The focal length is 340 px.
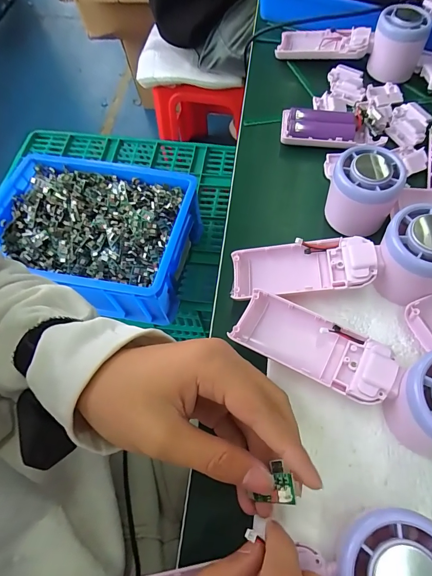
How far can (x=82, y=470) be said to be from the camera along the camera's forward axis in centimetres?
30.3

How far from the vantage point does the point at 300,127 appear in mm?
336

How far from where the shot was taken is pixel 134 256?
2.037 feet

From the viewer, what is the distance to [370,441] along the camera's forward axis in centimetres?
20.0

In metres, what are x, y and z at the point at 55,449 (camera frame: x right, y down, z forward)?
(-0.106, 0.111, 0.240)

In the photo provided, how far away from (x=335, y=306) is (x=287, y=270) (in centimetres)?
4.7

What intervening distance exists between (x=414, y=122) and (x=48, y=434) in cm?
43.1

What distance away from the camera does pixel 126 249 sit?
2.033ft

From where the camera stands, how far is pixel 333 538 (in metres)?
0.177

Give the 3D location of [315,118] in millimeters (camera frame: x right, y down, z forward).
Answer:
(103, -168, 338)

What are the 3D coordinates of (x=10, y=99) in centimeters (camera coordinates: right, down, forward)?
(-93.9, -87.5, 180.4)

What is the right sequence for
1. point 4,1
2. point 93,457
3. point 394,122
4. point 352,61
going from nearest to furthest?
1. point 93,457
2. point 394,122
3. point 352,61
4. point 4,1

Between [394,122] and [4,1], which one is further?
[4,1]

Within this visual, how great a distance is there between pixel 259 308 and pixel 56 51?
6.606 feet

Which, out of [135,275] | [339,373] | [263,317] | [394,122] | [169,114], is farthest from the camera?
[169,114]

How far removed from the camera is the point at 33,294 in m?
0.282

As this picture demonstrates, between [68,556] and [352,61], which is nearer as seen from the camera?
[68,556]

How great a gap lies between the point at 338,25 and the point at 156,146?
1.798 feet

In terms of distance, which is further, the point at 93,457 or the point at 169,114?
the point at 169,114

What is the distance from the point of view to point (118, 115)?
1.589 metres

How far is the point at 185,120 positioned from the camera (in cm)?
141.5

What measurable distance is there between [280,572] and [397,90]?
0.443m

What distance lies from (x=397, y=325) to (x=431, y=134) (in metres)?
0.215
